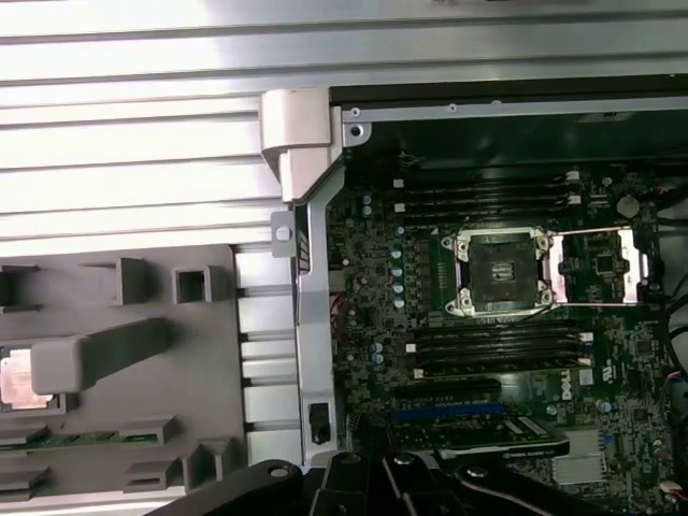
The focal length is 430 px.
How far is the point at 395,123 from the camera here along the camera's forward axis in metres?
0.222

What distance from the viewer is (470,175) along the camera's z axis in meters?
0.367

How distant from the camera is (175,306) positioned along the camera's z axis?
14.65 inches

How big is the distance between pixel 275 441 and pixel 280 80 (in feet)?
1.062

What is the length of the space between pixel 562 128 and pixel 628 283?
0.140 meters

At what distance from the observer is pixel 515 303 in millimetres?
364

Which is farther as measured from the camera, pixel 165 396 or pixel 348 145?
pixel 165 396

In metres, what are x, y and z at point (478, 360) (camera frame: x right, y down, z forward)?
(0.116, 0.082, 0.362)

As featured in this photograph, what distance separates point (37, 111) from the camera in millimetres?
379

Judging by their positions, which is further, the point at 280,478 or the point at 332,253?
the point at 332,253

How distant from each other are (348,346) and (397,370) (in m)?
0.046

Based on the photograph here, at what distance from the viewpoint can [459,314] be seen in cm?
36.4

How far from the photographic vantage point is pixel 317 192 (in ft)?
0.748

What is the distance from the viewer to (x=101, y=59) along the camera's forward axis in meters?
0.381

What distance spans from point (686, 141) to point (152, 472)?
49.0cm

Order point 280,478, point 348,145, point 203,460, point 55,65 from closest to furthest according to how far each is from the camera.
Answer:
point 280,478 → point 348,145 → point 203,460 → point 55,65

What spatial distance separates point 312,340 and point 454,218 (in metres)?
0.206

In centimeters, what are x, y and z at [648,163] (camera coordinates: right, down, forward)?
(27.0, -8.8, 37.2)

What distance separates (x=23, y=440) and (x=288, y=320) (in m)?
0.233

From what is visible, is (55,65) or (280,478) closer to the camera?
(280,478)

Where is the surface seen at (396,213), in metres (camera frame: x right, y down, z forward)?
(0.045, -0.042, 0.358)

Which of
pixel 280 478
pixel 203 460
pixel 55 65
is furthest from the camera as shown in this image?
pixel 55 65

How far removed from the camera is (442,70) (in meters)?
0.387
